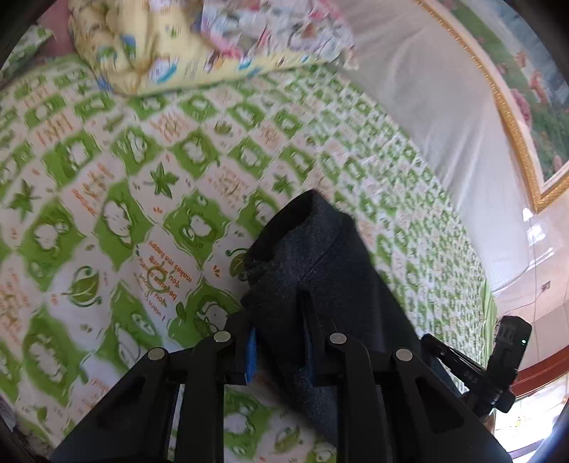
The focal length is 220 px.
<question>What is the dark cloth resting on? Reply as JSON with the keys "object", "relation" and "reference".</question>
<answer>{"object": "dark cloth", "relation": "on", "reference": "green and white patterned sheet"}</answer>
<question>Now determine: the surface at (277, 112) or the surface at (388, 186), which is farther from the camera?</question>
<answer>the surface at (388, 186)</answer>
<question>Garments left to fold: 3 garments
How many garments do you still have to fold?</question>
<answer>I still have 3 garments to fold.</answer>
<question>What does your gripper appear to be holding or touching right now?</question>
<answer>It appears to be touching a bunched-up piece of dark fabric.</answer>
<question>How much distance lies between the dark pants located at (313, 249) and the point located at (427, 89), point to point?</question>
<answer>21.2 inches</answer>
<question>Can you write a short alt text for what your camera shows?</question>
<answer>Black gripper parts reach over a patterned bed sheet during a household handling task.</answer>
<question>Distance of the dark pants located at (313, 249) from the lens?</question>
<answer>5.2 inches</answer>
